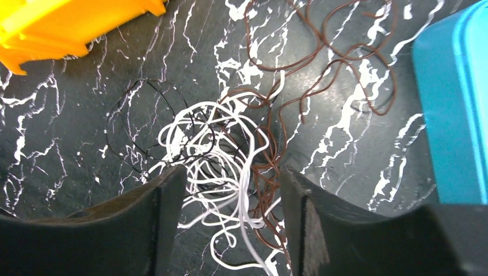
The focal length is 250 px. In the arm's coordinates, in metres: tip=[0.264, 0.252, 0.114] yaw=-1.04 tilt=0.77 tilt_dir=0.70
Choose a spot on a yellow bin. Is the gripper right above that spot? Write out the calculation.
Yellow bin: at (48, 27)
Where the gripper would land: (250, 148)
Offset right in the picture ≈ -0.142 m
Offset up in the picture ≈ 0.097 m
Picture right, in the arm's axes = (cos(yaw), sin(yaw)) = (cos(-1.04), sin(-1.04)) = (0.506, -0.862)
Picture up, in the arm's axes = (-sin(yaw), cos(yaw)) = (0.862, 0.506)
Move = offset right * picture right + offset up * picture up = -0.142 * (0.506, -0.862) + 0.097 * (0.862, 0.506) = (0.012, 0.171) m
Target = tip + move = (0.264, 0.252) + (0.012, 0.171) = (0.276, 0.423) m
Length of the move = sqrt(0.012^2 + 0.171^2) = 0.171 m
Lined up (within 0.02 m)? 0.171 >= 0.02, so no
